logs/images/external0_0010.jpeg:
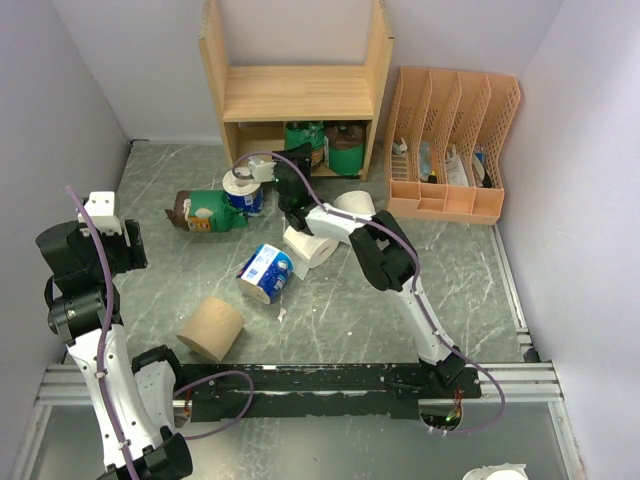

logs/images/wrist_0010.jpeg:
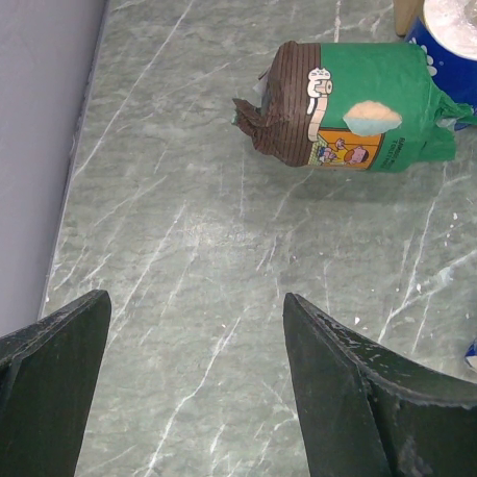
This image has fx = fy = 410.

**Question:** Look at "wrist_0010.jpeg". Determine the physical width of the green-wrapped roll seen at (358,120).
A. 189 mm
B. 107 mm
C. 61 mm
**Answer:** B

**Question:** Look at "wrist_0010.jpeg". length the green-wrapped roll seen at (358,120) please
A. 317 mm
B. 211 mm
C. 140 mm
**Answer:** B

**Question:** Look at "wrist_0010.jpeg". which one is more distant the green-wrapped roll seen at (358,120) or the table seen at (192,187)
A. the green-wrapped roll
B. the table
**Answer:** B

